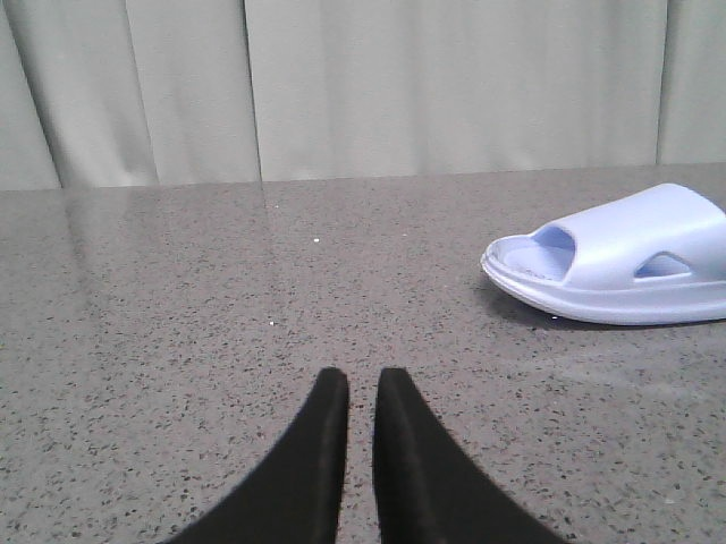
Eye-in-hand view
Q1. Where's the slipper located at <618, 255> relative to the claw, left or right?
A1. Right

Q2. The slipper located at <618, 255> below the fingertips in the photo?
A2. No

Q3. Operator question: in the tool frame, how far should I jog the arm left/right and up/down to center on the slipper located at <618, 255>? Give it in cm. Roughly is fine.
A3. Right 14cm / down 4cm

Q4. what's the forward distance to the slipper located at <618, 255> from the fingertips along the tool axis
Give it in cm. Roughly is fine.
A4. 18cm

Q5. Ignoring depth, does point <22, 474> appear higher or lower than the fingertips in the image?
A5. Lower

